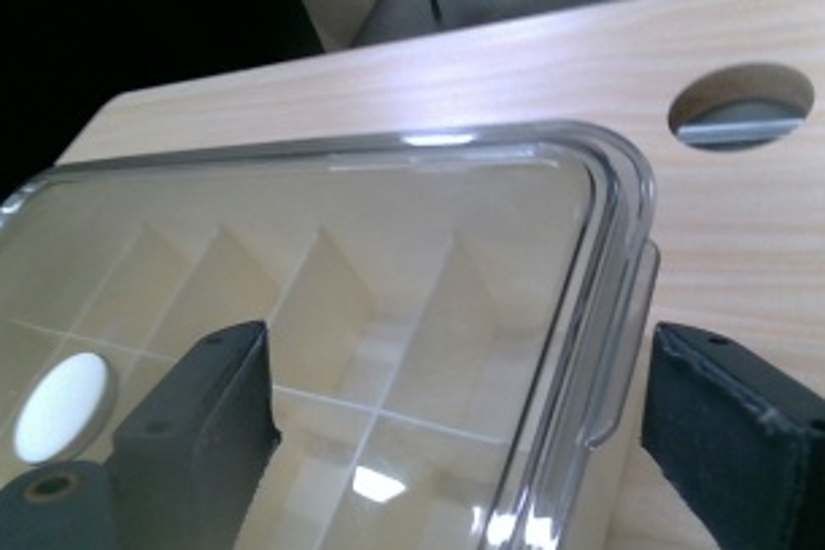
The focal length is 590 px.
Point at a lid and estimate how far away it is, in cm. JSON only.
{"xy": [489, 214], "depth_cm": 17.0}
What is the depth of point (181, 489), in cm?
6.9
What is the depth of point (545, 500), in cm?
9.8
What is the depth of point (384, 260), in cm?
21.4
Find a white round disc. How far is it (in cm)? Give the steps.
Position in the image: (63, 413)
Endpoints: (20, 456), (109, 367)
Size in the image = sqrt((109 - 20)^2 + (456 - 367)^2) = 126 px
Actual size ≈ 3.4 cm
Distance = focal length * actual size / size in the image = 590 * 3.4 / 126 = 15.9 cm
